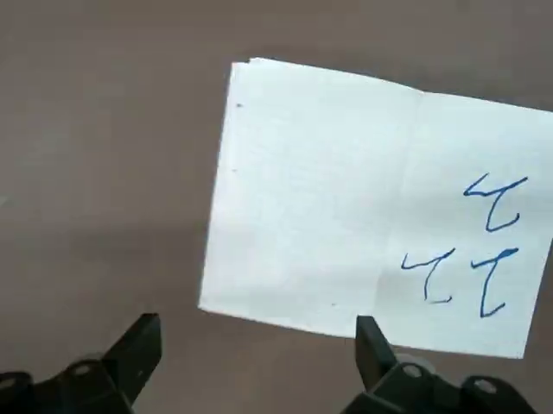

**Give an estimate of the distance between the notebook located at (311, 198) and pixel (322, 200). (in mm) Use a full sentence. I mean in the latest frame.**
Taking depth into account, the notebook located at (311, 198) and pixel (322, 200) are 9 millimetres apart.

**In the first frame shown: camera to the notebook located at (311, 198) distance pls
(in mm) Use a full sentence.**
Measured from the camera, the notebook located at (311, 198) is 276 millimetres away.

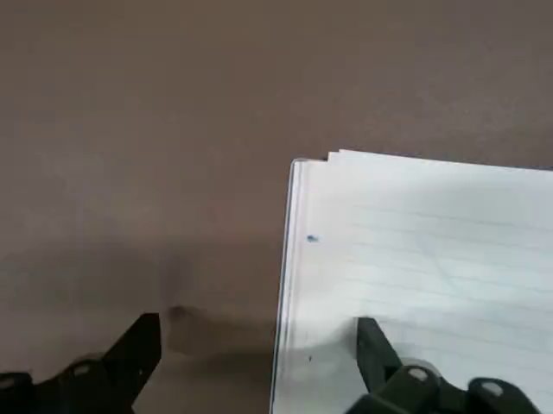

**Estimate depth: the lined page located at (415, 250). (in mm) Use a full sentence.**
The distance between the camera and the lined page located at (415, 250) comes out to 141 millimetres.

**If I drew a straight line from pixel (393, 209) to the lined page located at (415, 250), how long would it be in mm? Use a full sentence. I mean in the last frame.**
The distance from pixel (393, 209) to the lined page located at (415, 250) is 20 millimetres.

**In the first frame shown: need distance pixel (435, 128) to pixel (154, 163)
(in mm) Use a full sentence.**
The distance of pixel (435, 128) from pixel (154, 163) is about 232 millimetres.

